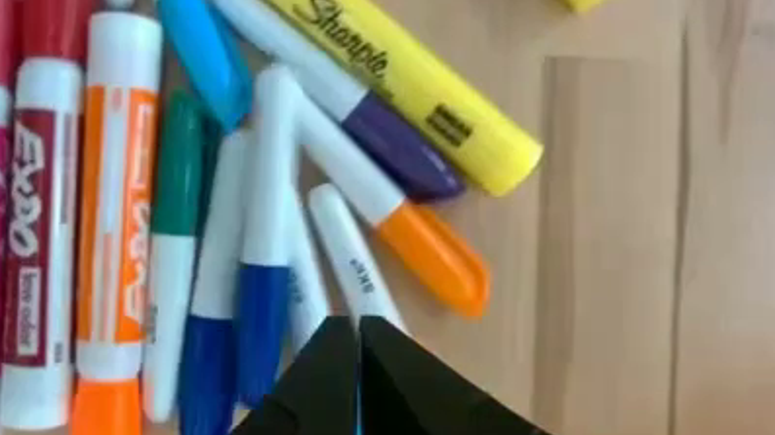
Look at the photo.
A lid slides in horizontally and hides the blue cap at (207, 369) only after hiding the orange cap at (434, 252). From which side of the image does it enter: right or left? -> right
Tracing a straight line with your finger from the blue cap at (207, 369) toward the orange cap at (434, 252), do you move right or left? -> right
